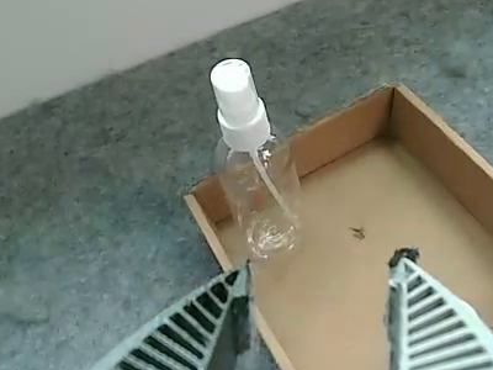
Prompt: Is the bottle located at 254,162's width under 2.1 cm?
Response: Nope.

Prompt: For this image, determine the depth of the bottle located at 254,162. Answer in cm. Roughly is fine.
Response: The camera is 27 cm from the bottle located at 254,162.

